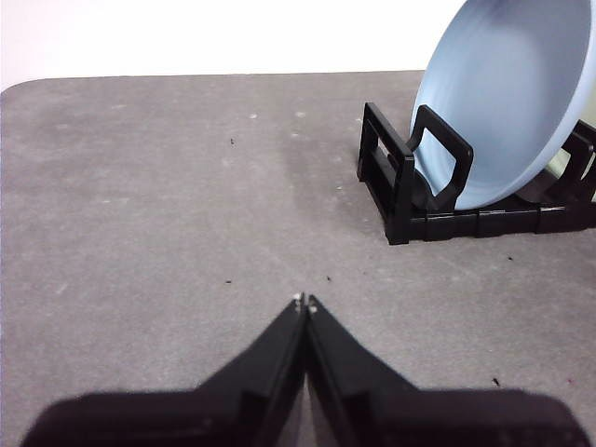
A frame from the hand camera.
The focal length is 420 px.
How far does the point at 460,175 lie from the point of view of this shot? No need to be exact.
Answer: 33 cm.
camera to the point at 4,190 longer than camera to the point at 11,342? (Y/N)
Answer: Y.
For my depth test, please say which of the point at 120,323 and the point at 184,264 is the farther object.
Answer: The point at 184,264.
Give me the direct distance from the point at 460,175 to the point at 184,264. No need to be exact.
Answer: 22 cm.
Along the viewing direction, how far away is the point at 103,273? No need to be exact.
Answer: 31 cm.
Please report the distance between the lens and the point at 124,90. No need to be exact.
Answer: 63 cm.
Between the point at 11,342 and the point at 4,190, how far is it? No need to be exact.
Answer: 20 cm.
